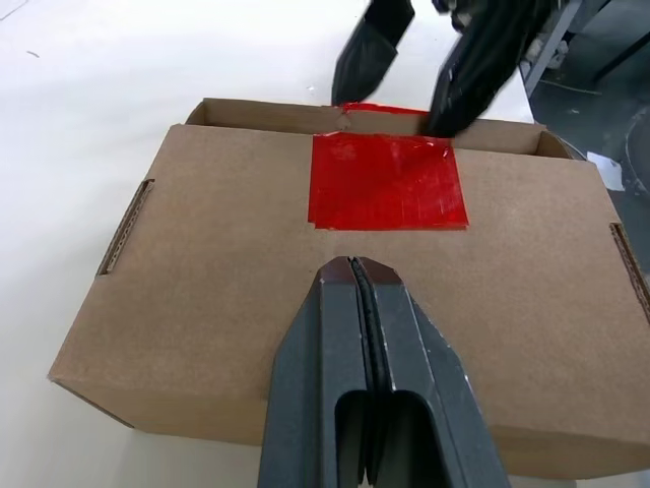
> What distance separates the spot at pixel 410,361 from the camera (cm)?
Maybe 6.0 centimetres.
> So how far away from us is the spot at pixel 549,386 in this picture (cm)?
The spot at pixel 549,386 sits about 8.8 centimetres away.
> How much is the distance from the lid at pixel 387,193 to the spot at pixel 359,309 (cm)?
The distance is about 6.4 centimetres.
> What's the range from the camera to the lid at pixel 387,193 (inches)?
The lid at pixel 387,193 sits about 4.9 inches away.
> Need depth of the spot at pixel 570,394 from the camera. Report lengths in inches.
The camera is 3.4 inches from the spot at pixel 570,394.
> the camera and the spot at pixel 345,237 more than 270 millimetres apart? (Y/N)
N
